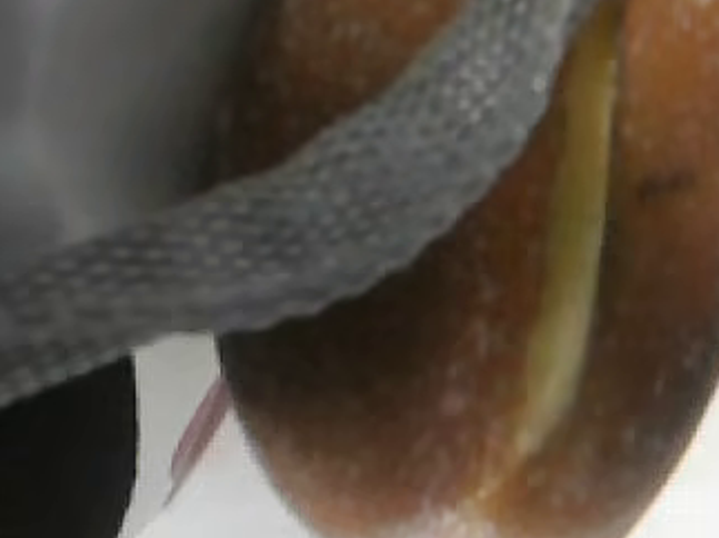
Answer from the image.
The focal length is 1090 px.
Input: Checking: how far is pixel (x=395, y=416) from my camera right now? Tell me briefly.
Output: Roughly 11.7 cm from the viewpoint.
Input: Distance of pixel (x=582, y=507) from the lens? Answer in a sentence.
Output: I'd say 11.7 cm.
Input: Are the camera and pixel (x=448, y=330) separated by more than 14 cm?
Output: No.
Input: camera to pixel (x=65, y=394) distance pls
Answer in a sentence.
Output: I'd estimate 10.5 cm.
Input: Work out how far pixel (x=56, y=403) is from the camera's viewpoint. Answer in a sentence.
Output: It's roughly 10.4 cm from the lens.
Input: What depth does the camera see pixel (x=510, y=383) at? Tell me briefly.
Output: 11.2 cm.
